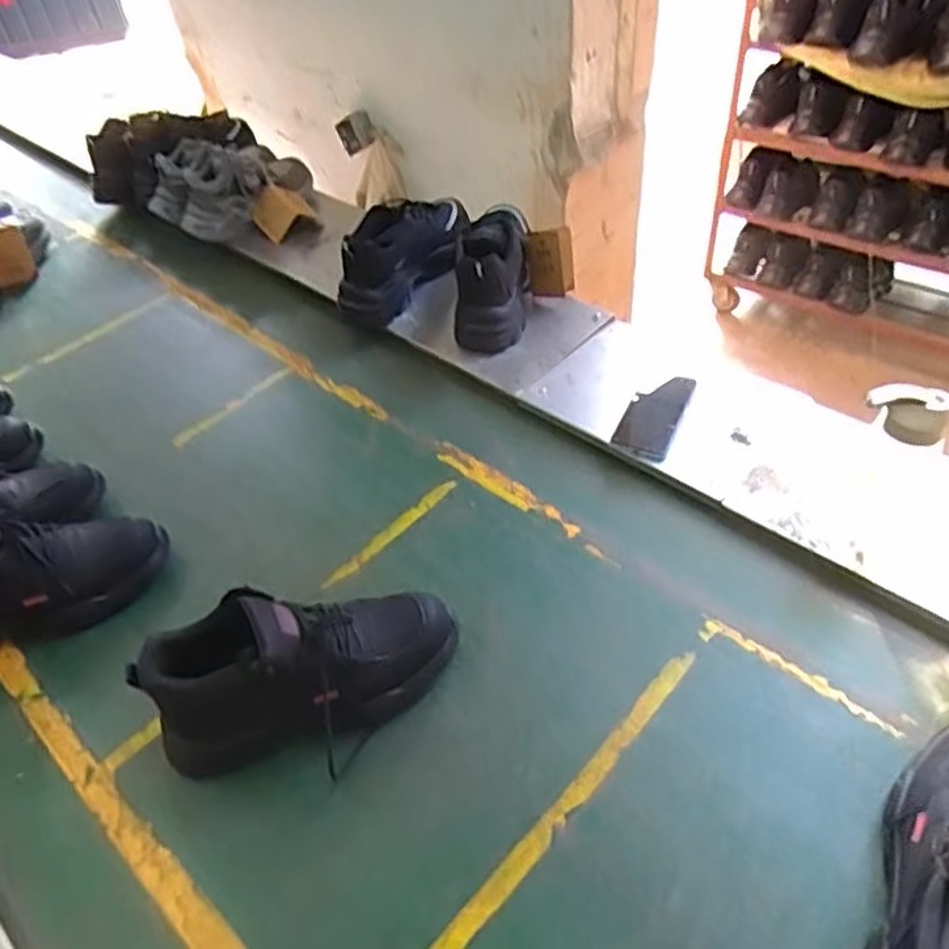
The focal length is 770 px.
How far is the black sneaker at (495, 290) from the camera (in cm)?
118.6
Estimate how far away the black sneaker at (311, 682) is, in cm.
76.8
